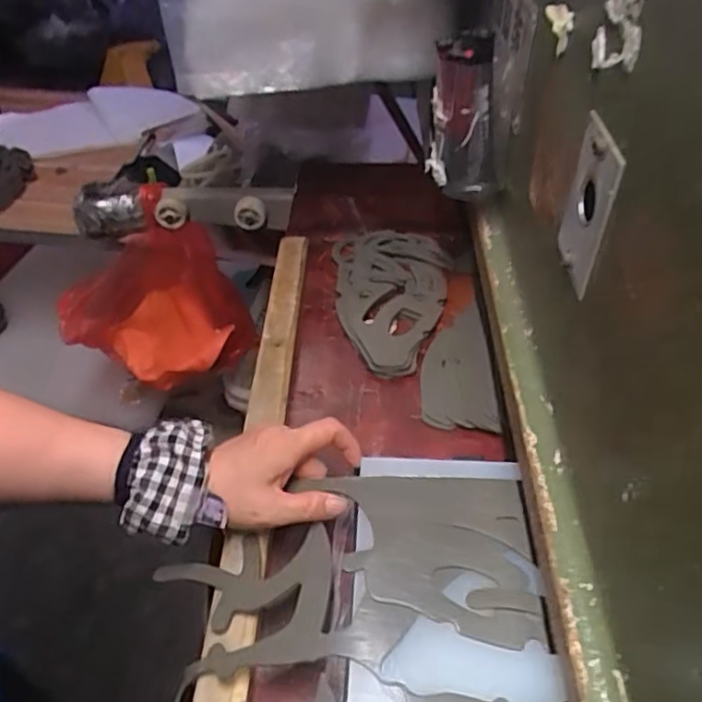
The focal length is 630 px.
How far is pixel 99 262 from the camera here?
1.473 meters

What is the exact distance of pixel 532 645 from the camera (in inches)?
15.05

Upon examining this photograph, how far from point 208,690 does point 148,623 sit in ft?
3.064

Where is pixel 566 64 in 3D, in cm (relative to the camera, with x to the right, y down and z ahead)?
(14.2, -18.9, 40.5)

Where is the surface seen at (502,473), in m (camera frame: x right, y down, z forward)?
(0.112, 0.090, 0.468)

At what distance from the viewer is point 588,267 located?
364 mm

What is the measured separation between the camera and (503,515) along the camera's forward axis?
0.442 metres

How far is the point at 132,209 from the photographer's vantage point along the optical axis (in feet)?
2.811

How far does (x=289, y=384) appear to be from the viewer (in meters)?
0.573

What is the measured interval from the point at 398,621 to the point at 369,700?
4.7cm

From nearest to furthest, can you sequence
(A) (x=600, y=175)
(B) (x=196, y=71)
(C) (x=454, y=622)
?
(A) (x=600, y=175)
(C) (x=454, y=622)
(B) (x=196, y=71)

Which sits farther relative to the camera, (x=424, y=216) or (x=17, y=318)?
(x=17, y=318)

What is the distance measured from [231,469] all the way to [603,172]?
1.003 ft

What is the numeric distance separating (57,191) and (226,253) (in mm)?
376

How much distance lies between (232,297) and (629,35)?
891mm

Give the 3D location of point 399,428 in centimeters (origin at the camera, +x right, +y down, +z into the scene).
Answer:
(4.4, 6.8, 56.2)

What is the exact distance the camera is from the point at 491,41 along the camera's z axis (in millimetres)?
449

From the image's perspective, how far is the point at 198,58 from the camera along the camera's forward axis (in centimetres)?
57.9

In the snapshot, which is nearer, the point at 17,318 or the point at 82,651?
the point at 82,651

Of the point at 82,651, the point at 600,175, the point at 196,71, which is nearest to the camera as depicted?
the point at 600,175

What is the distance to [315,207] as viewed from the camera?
0.795 metres

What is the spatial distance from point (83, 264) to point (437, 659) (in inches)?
53.19

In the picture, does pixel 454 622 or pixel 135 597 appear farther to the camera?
pixel 135 597
